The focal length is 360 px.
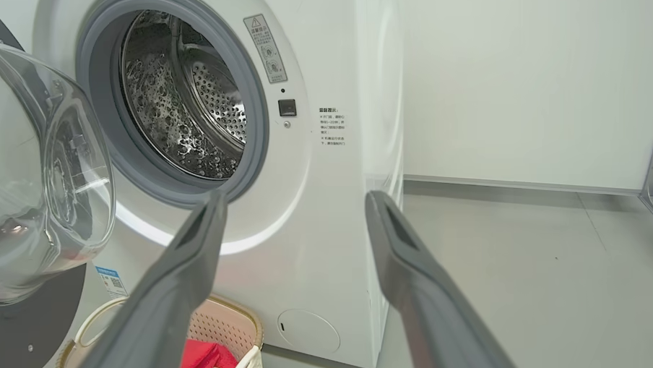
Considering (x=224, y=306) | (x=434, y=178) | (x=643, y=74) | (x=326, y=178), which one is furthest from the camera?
(x=434, y=178)

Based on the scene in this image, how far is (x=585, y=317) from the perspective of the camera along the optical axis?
686 mm

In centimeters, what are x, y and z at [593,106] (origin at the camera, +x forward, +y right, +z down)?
(87.5, 60.2, -17.5)

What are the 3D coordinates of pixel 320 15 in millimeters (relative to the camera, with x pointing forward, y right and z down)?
(371, -8, -172)

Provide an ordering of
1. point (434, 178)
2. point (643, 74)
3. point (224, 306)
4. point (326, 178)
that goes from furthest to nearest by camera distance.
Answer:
point (434, 178), point (643, 74), point (224, 306), point (326, 178)

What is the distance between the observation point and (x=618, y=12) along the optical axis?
784 mm

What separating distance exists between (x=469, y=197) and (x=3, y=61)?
3.638 ft

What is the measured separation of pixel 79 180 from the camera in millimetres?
370

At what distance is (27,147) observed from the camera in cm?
31.9

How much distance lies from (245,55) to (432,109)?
65.4cm

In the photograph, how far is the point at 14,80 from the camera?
32.1cm

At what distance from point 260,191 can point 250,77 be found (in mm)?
159

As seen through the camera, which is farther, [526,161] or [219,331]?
[526,161]

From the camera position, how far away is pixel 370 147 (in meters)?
0.441

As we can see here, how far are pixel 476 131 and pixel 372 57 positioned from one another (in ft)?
2.036

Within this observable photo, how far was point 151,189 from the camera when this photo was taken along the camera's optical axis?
21.76 inches

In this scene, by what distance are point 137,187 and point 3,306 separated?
0.957 feet

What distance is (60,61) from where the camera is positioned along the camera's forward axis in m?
0.497

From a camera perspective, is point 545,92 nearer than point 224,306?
No

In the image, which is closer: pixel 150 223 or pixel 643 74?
pixel 150 223

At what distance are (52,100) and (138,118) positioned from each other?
222mm

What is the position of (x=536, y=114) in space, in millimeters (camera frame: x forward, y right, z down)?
(912, 495, -164)

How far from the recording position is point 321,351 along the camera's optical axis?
59.8cm
